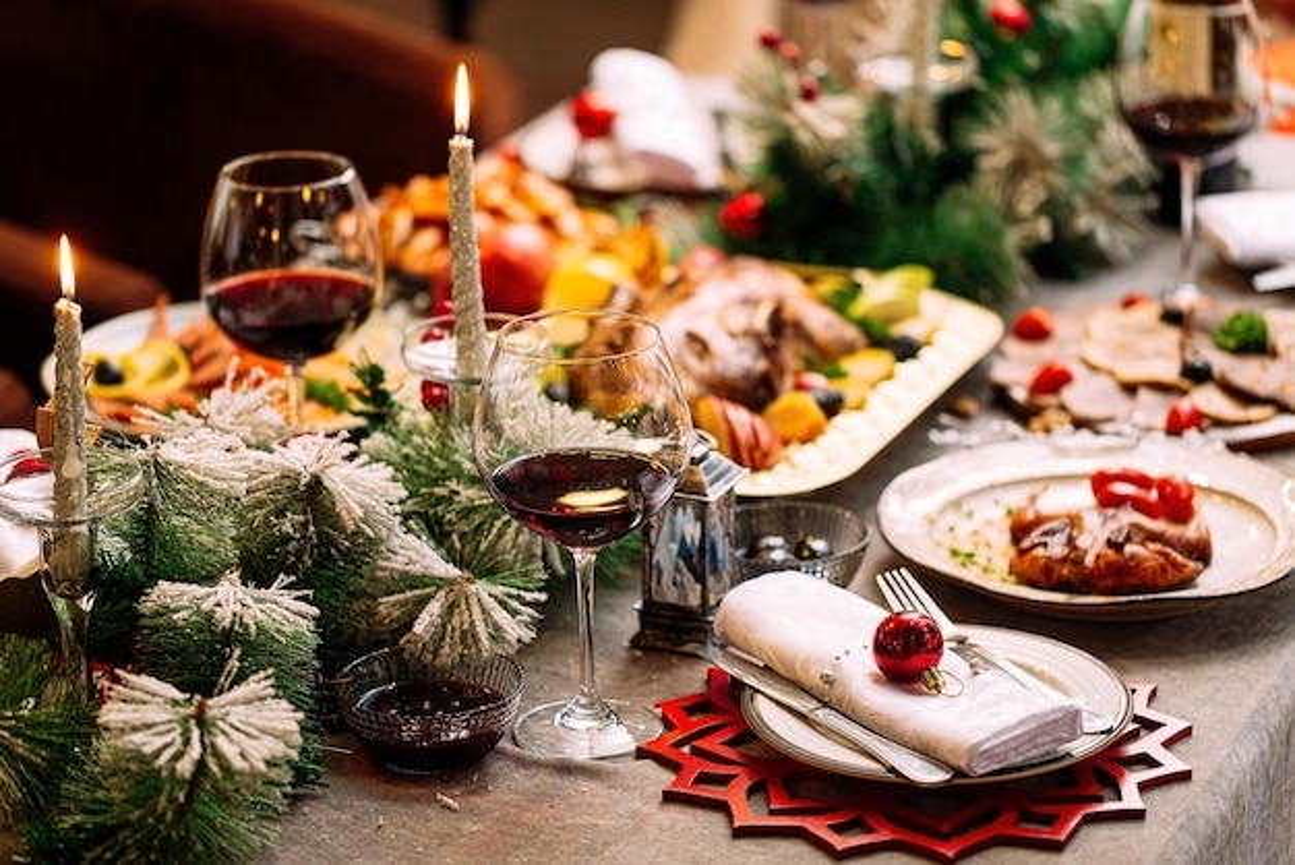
**Question:** Tell me if the wine glass with red wine @ <580, 476> would slide into a 0.2 feet opening without touching the sides. Return JSON.
**Answer:** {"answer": false}

**Question:** Estimate depth: the white dinner plate @ <1010, 472>. In feet, please. A rough figure will do. Return JSON.
**Answer:** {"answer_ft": 6}

